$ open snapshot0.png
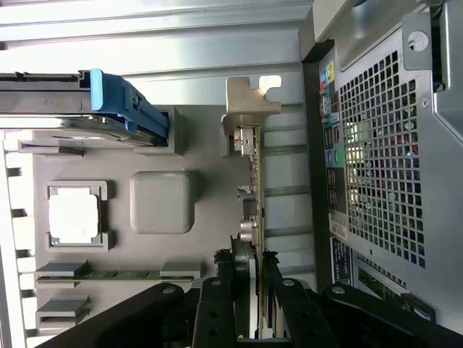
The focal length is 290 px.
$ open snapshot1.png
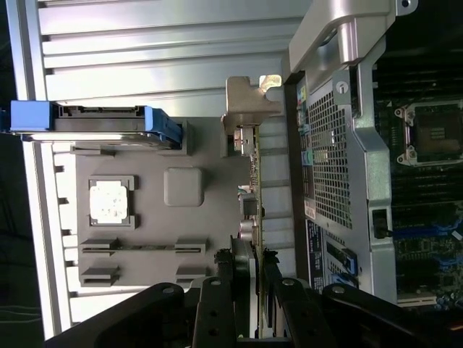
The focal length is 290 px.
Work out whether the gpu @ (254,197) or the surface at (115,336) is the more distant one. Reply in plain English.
I'd go with the gpu @ (254,197).
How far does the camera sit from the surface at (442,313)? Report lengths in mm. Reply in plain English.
It's about 341 mm away.
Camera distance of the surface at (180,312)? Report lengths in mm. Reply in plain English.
Maybe 98 mm.
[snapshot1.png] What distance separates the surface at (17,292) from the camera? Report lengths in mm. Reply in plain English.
It's 1217 mm away.
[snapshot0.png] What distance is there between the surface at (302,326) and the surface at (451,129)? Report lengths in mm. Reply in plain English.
Around 101 mm.
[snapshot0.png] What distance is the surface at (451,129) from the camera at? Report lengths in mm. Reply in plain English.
Looks like 116 mm.
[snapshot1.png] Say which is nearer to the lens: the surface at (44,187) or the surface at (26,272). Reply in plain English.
The surface at (44,187), by the look of it.
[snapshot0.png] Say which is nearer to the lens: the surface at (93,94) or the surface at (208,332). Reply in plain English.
The surface at (208,332) is the nearer one.
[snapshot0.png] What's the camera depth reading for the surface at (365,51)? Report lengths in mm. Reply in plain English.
Estimated at 179 mm.
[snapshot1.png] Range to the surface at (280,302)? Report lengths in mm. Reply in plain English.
About 94 mm.
